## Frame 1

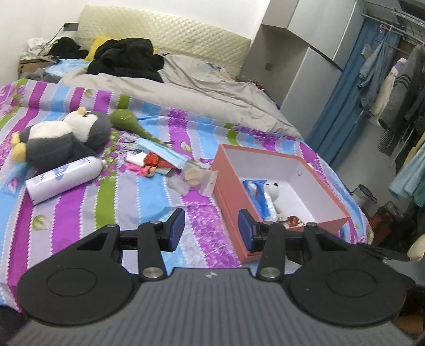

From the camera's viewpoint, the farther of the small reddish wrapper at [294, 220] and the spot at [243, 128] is the spot at [243, 128].
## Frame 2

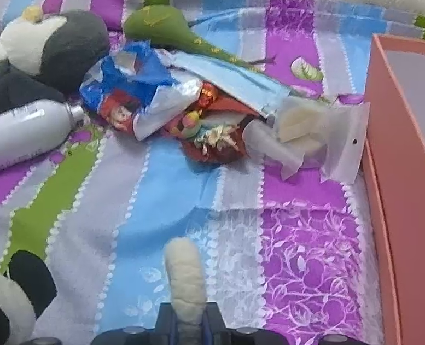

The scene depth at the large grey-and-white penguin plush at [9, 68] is 18 inches.
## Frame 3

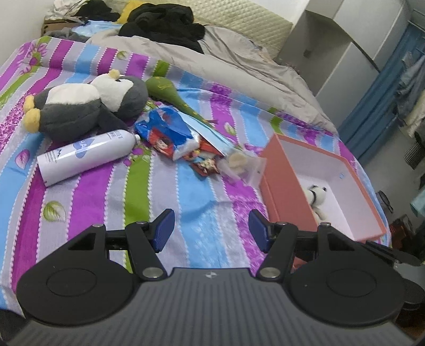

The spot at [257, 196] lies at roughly 18 inches from the camera.
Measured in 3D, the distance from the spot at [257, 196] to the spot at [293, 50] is 82 inches.
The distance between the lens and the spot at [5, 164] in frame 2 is 16 inches.
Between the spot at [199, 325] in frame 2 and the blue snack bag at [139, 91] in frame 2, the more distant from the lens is the blue snack bag at [139, 91] in frame 2.
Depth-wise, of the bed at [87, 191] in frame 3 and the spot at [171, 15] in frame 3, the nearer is the bed at [87, 191] in frame 3.
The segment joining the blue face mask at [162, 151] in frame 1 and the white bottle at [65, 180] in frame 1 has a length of 12 inches.
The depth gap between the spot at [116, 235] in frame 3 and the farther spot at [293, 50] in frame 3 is 68 inches.
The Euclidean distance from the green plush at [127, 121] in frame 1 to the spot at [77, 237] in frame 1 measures 18 inches.
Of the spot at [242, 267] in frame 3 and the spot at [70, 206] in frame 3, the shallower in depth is the spot at [70, 206] in frame 3.
